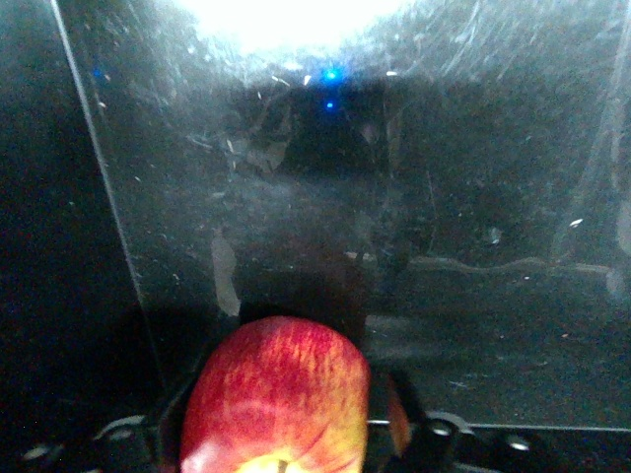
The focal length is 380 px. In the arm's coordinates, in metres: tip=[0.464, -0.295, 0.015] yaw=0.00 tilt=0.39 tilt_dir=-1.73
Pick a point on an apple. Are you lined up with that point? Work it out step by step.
Apple: at (279, 399)
Spot straight below the gripper: (299, 352)
Error right in the picture: about 0.000 m
Error up in the picture: about 0.029 m (as if seen from straight overhead; perspective puts the point's pixel below the landing spot)
Picture right, in the arm's axes = (cos(yaw), sin(yaw)) = (cos(0.00), sin(0.00)) = (1.000, 0.000)
Picture up, in the arm's axes = (-sin(yaw), cos(yaw)) = (0.000, 1.000)
Move = error right * picture right + error up * picture up = 0.000 * (1.000, 0.000) + 0.029 * (0.000, 1.000) = (0.000, 0.029) m
Goal = tip + move = (0.464, -0.295) + (0.000, 0.029) = (0.464, -0.266) m
Distance to move = sqrt(0.000^2 + 0.029^2) = 0.029 m
Lined up (within 0.02 m)? 0.029 >= 0.02, so no
